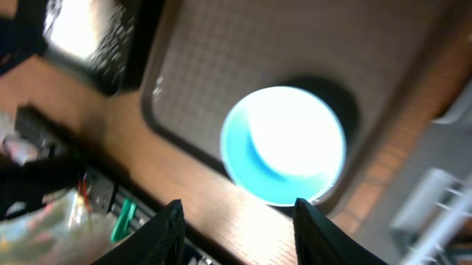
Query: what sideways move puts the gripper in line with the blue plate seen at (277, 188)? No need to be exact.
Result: 48 mm to the right
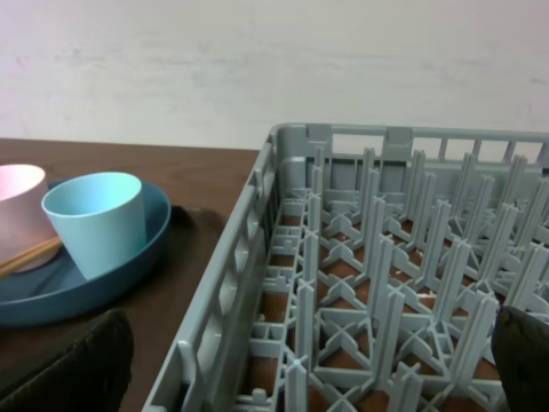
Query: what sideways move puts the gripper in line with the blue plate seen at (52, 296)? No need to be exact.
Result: 185 mm to the left
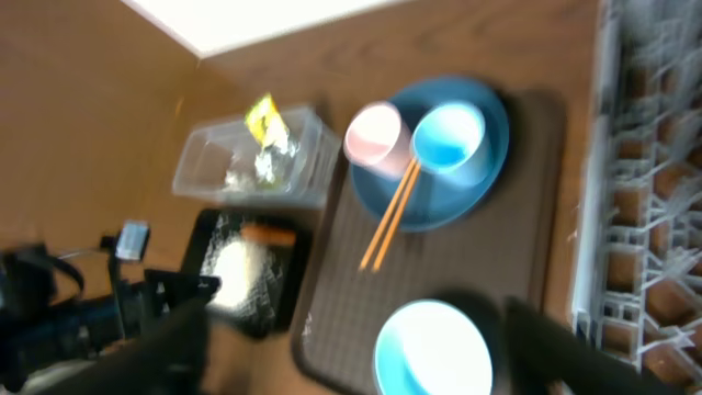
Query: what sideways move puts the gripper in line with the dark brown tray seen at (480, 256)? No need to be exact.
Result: 148 mm to the right
